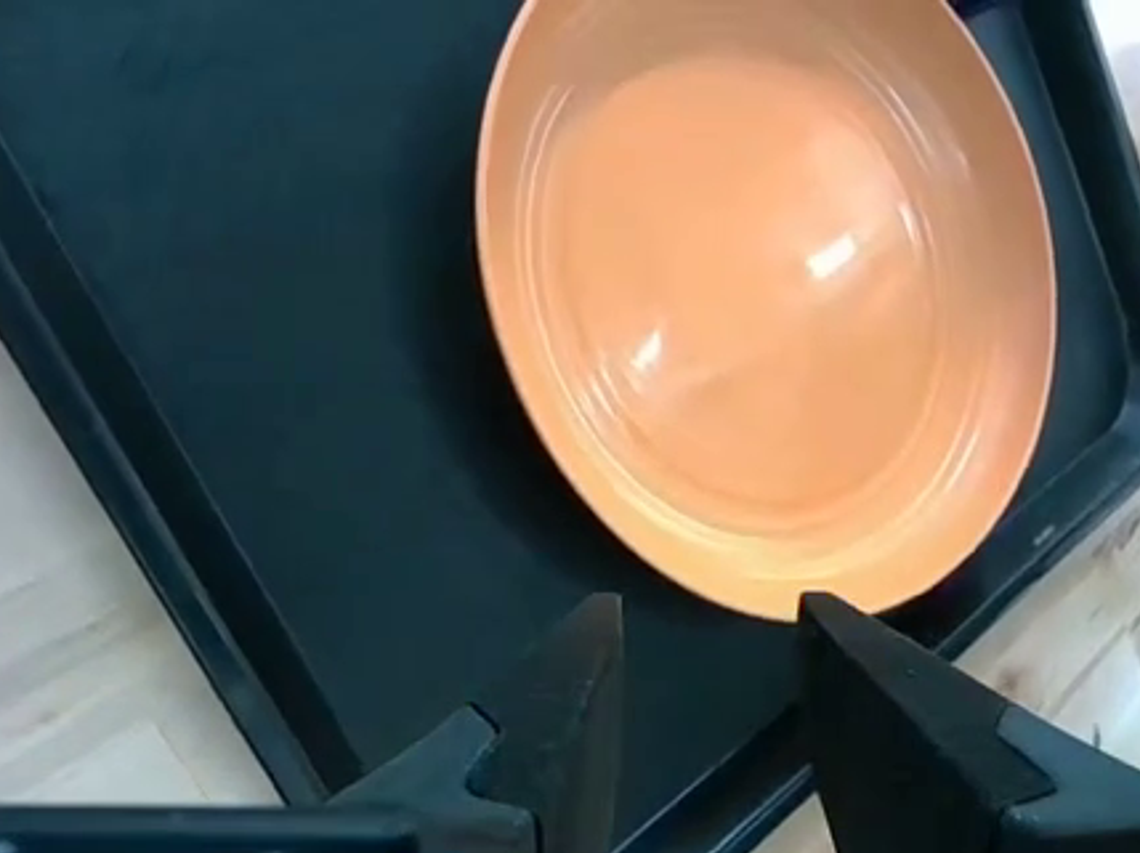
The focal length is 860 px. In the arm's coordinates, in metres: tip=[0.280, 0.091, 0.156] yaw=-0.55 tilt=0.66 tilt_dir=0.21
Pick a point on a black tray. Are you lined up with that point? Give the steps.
Black tray: pixel (190, 160)
Where the gripper would land, going straight down: (398, 593)
Gap right in the picture ≈ -0.060 m
Gap up in the picture ≈ 0.119 m
Picture right, in the arm's axes = (cos(yaw), sin(yaw)) = (cos(-0.55), sin(-0.55)) = (0.853, -0.523)
Picture up, in the arm's axes = (-sin(yaw), cos(yaw)) = (0.523, 0.853)
Move = gap right × picture right + gap up × picture up = -0.060 × (0.853, -0.523) + 0.119 × (0.523, 0.853) = (0.011, 0.133) m
New position = tip + move = (0.280, 0.091) + (0.011, 0.133) = (0.291, 0.224) m
Length of the move = √(0.011² + 0.133²) = 0.133 m
Lined up (within 0.02 m)? 0.133 ≥ 0.02, so no
